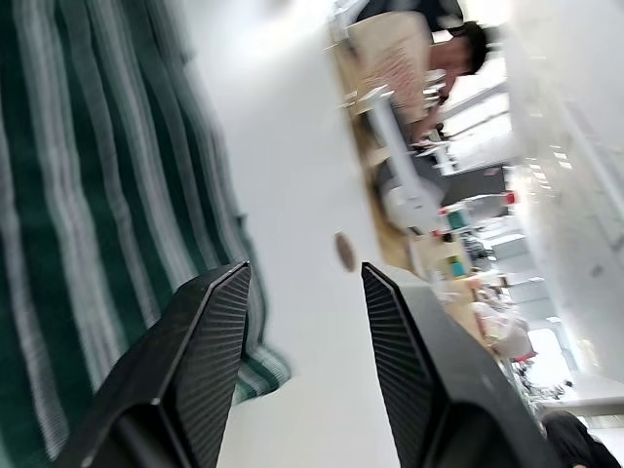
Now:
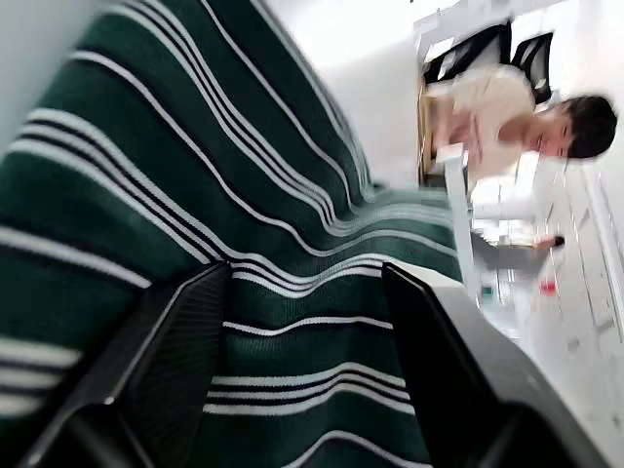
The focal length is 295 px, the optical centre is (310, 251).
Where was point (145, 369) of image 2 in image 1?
on the gripper
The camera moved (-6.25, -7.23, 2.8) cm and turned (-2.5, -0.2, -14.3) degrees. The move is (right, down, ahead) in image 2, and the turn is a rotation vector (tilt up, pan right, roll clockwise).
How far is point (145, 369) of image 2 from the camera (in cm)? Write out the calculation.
In image 1: it moves with the camera, so can't triangulate
Depth by eye ≈ 5.7 cm
